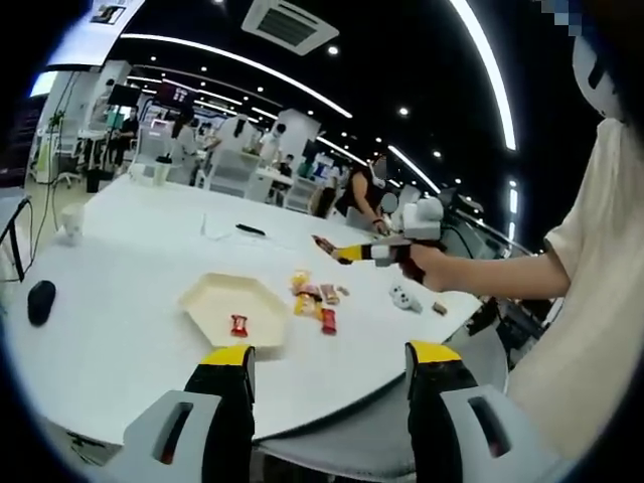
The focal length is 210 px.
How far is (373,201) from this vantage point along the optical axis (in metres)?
1.839

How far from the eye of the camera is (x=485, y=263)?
28.8cm

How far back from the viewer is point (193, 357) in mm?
247

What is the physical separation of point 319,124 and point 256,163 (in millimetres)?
4235

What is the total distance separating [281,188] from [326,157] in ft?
8.889

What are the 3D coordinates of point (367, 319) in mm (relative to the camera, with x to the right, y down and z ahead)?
(119, 207, 575)

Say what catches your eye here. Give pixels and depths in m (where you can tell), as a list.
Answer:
- tray (223, 300): 0.395 m
- white table (121, 342)
- red snack bar (324, 244)
- black mouse (40, 302)

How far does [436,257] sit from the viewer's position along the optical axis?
0.321 metres

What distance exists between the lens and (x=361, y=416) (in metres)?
0.287

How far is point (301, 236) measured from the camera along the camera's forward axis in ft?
3.283

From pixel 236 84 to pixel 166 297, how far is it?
5915mm

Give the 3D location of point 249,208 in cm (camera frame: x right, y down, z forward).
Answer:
(-40.6, -20.0, 106.7)

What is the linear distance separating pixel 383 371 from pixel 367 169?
1.709m

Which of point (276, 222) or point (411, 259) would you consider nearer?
point (411, 259)

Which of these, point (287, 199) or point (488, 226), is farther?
point (488, 226)

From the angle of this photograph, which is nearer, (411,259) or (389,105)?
(411,259)

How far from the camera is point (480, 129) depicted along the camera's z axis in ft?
8.235

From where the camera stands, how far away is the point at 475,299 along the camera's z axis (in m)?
1.426
